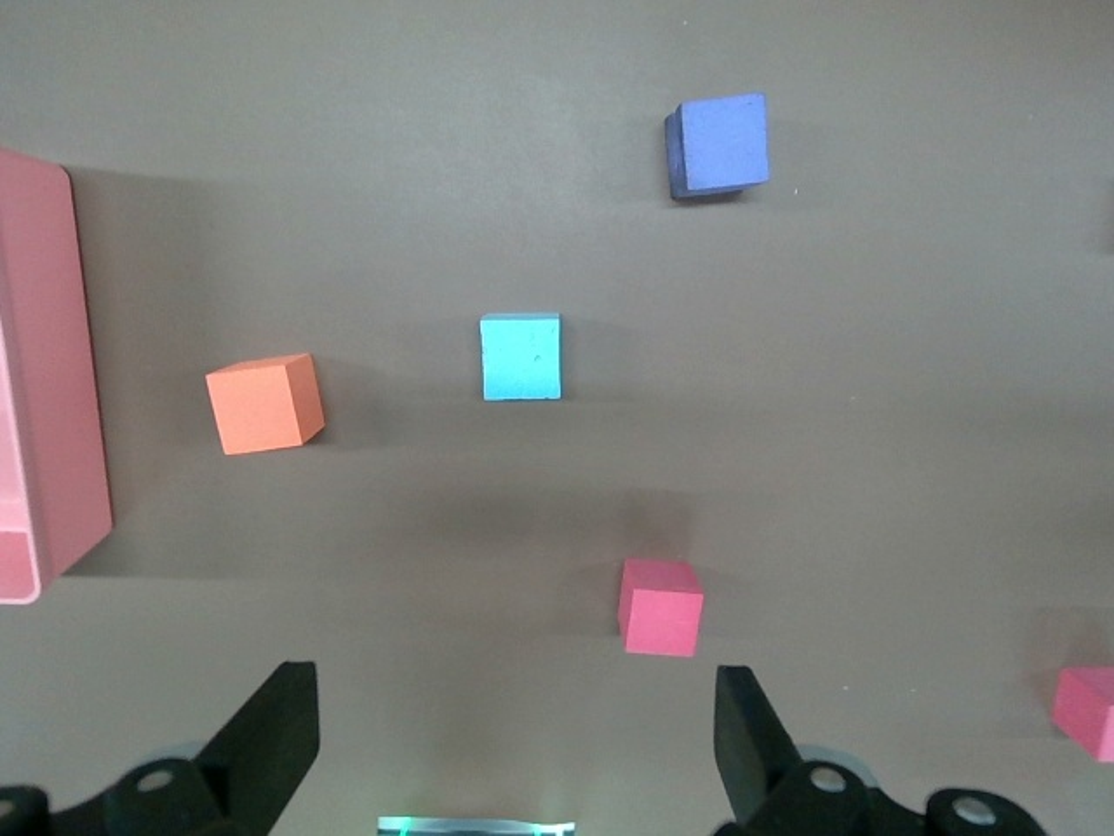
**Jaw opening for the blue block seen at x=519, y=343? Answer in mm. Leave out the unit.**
56

